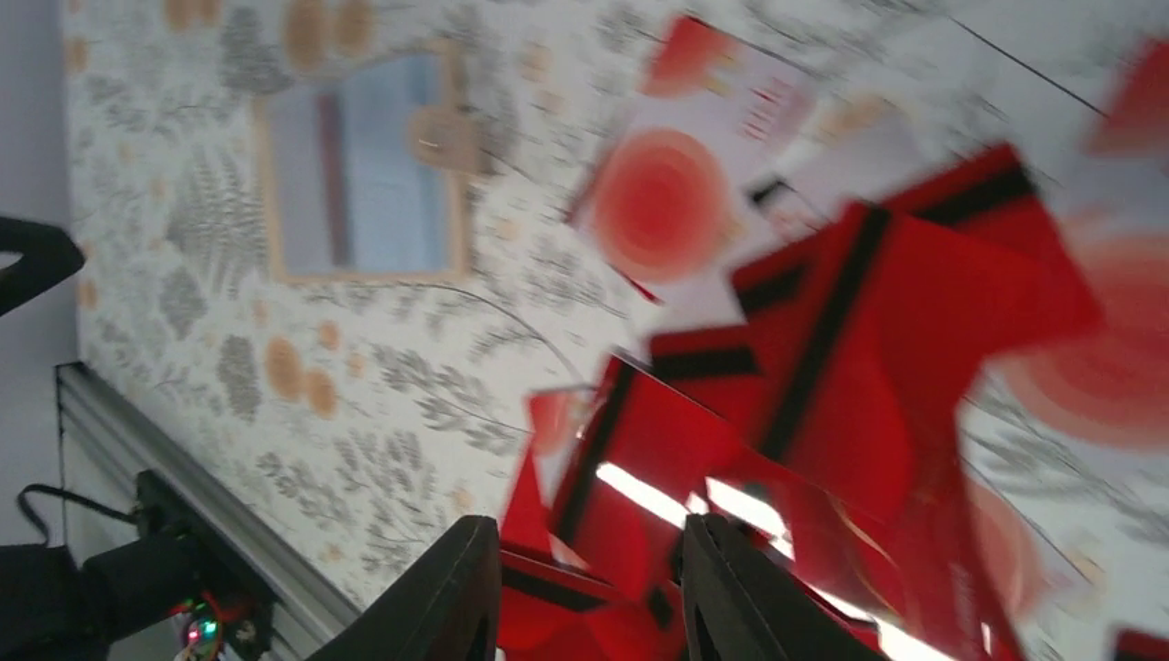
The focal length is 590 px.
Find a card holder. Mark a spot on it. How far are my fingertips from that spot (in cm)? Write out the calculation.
Where the fingertips would meet: pixel (599, 546), depth ≈ 9.5 cm
Card holder: pixel (367, 137), depth ≈ 29.0 cm
Forward = object depth - fingertip depth = 29.0 - 9.5 = 19.5 cm
Right of the fingertips ≈ -11.0 cm
Down from the fingertips ≈ -13.2 cm
Total distance = sqrt(forward^2 + right^2 + down^2) = sqrt(19.5^2 + (-11.0)^2 + (-13.2)^2) = 26.0 cm
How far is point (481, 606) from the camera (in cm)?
8.2
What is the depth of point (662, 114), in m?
0.205
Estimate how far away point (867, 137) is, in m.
0.172
